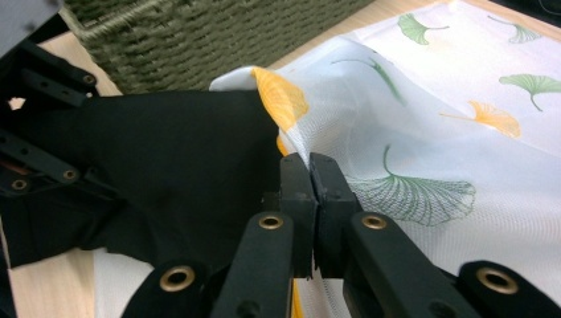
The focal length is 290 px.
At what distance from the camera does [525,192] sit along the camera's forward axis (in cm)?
20.5

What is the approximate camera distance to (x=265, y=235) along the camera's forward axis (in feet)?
0.224

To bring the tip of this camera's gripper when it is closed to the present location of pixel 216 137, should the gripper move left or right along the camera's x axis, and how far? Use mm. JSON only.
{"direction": "left", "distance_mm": 45}

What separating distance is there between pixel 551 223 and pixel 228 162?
214 millimetres

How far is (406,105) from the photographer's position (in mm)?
255

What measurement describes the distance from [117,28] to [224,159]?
132 millimetres

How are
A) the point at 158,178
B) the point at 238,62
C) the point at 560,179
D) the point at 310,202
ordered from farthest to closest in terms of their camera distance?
the point at 238,62 > the point at 560,179 > the point at 158,178 > the point at 310,202

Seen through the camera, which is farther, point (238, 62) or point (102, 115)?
point (238, 62)

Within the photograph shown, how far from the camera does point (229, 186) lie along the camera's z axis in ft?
0.545

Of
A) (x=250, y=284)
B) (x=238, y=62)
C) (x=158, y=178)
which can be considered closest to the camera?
(x=250, y=284)

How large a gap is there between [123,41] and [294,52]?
193 mm

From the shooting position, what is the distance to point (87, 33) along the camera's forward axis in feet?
0.646

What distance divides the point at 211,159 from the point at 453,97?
235 mm

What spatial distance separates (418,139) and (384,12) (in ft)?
0.731

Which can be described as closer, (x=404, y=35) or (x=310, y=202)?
(x=310, y=202)

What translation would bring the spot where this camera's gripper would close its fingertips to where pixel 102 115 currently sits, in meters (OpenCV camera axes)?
(-0.113, -0.034, 0.056)

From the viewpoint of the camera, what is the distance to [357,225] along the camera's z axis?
0.071m

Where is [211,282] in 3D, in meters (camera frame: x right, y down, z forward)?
(-0.015, 0.027, 0.062)

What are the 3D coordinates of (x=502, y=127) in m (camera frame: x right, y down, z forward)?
(0.191, -0.027, 0.244)

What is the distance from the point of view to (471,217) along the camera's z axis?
195mm

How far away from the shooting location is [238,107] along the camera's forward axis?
0.169 metres

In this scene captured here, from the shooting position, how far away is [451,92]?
0.272 metres

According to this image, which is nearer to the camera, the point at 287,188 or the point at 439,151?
the point at 287,188

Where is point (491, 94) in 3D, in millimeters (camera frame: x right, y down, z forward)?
(197, -60, 265)

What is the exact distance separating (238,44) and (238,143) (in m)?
0.160

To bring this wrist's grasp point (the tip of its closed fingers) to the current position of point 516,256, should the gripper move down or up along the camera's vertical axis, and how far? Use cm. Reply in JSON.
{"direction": "down", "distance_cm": 5.4}

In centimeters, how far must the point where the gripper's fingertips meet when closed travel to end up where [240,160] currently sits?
6.1
